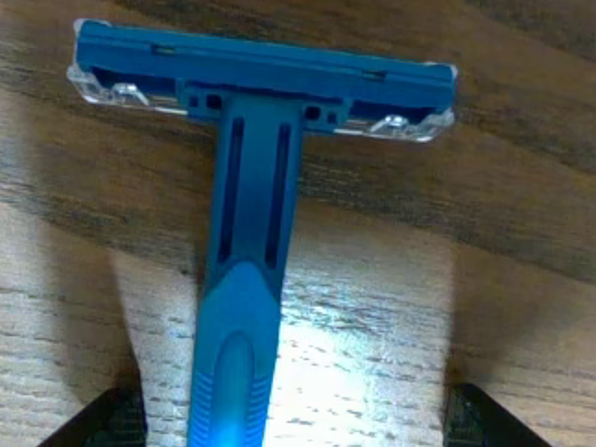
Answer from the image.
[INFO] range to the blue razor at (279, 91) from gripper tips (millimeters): 56
